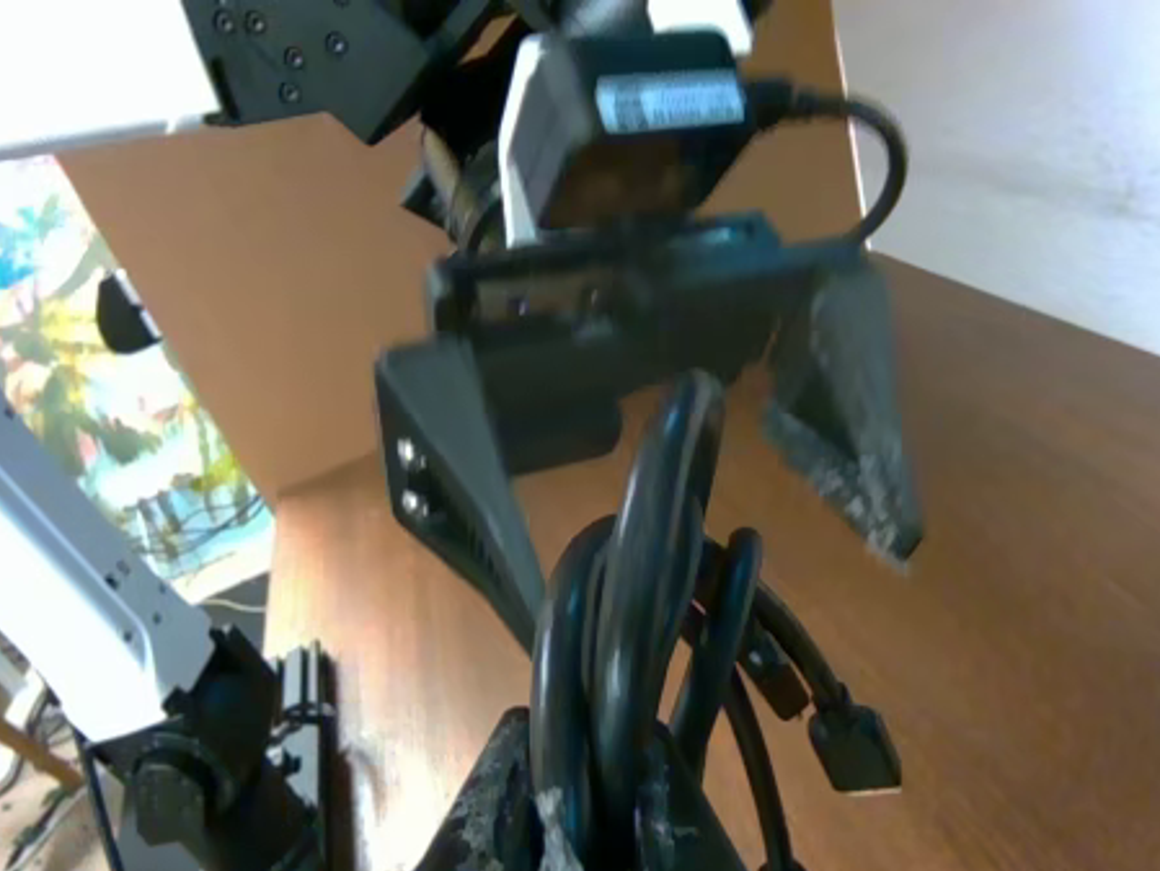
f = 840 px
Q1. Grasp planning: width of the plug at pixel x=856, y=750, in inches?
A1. 0.6 in

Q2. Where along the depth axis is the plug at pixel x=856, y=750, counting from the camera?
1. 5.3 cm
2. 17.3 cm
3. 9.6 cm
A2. 2

